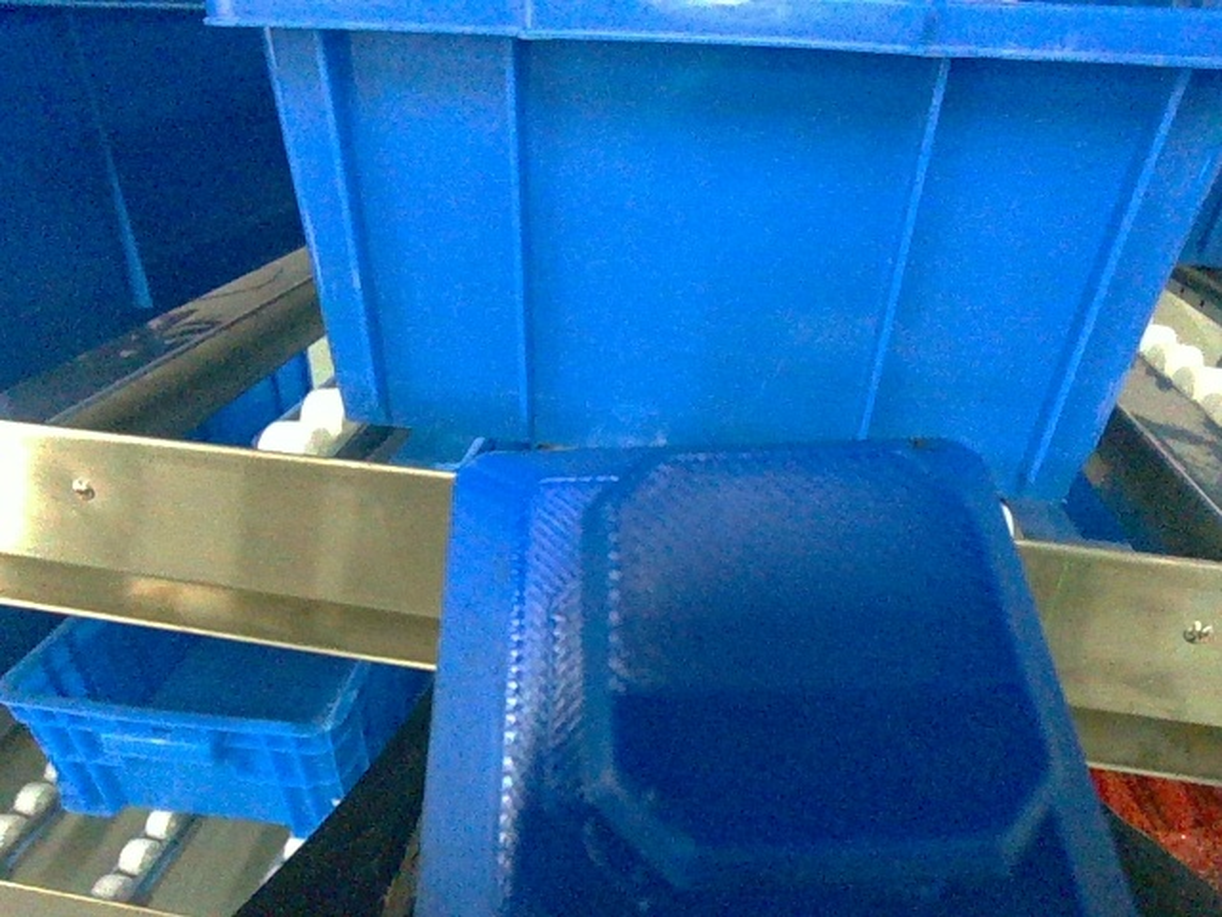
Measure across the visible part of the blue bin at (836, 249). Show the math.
Real span ≈ 30.4 cm
Edge pixels: (312, 249), (1180, 249)
Span in pixels = 1180 - 312 = 868 px
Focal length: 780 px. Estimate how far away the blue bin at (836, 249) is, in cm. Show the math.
Distance from the camera = focal length × real span / span in pixels = 780 × 30.4 / 868 = 27.3 cm
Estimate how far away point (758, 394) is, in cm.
29.5
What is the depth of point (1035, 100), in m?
0.229
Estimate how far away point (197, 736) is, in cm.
69.3
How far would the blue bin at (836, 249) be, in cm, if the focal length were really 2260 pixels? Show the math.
Distance from the camera = focal length × real span / span in pixels = 2260 × 30.4 / 868 = 79.2 cm
